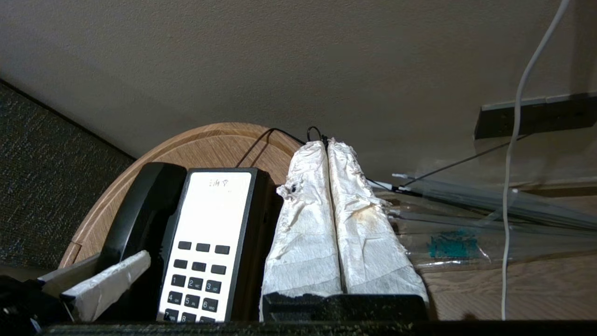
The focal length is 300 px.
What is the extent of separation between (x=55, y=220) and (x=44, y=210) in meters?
0.027

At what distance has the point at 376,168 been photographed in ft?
2.329

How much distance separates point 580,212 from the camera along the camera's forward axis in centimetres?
61.2

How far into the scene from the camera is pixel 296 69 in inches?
17.98

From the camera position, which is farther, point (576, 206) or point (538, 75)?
point (576, 206)

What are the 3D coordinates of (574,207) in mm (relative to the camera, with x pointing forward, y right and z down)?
(628, 579, 79)

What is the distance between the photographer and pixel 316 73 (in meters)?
0.461

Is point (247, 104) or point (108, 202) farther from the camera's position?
point (247, 104)

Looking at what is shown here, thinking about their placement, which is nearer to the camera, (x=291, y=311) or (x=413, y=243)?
(x=291, y=311)

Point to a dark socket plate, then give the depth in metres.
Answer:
[537,116], 0.497 metres

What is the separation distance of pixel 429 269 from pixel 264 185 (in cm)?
63.6

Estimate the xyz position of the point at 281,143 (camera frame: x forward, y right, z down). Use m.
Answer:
(0.362, -0.022, -0.032)

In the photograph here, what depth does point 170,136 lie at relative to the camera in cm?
64.3

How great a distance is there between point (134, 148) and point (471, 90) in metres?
0.705

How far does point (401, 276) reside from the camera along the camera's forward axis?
0.071m

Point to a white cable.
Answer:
(514,134)

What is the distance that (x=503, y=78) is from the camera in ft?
1.440

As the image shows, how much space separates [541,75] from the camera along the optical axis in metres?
0.425

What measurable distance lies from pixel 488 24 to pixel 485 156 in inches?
12.38
